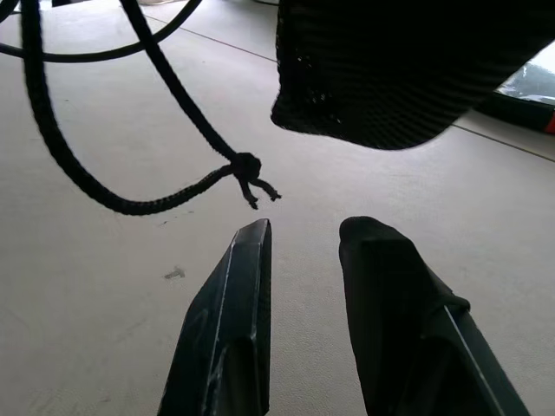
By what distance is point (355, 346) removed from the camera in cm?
7.8

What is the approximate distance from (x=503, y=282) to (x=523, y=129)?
0.555 ft

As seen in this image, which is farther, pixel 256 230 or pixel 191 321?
pixel 256 230

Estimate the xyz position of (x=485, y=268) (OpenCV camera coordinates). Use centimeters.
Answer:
(9.9, 2.8, 15.9)

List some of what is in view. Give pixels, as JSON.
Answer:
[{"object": "knot", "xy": [246, 165]}]

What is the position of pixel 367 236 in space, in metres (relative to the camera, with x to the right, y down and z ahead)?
(0.022, 0.007, 0.080)

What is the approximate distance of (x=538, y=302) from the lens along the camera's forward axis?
0.15m

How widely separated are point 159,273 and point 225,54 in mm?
283

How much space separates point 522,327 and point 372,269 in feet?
0.37

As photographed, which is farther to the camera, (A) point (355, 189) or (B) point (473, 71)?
(A) point (355, 189)

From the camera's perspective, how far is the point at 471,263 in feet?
0.53

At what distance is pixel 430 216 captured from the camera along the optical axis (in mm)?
185

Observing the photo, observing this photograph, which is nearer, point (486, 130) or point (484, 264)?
point (484, 264)

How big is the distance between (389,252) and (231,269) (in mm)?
34

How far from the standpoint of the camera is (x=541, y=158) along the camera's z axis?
227mm

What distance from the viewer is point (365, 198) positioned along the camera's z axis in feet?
0.62

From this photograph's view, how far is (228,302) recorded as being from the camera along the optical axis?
0.06 meters

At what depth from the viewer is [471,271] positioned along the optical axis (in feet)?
0.52
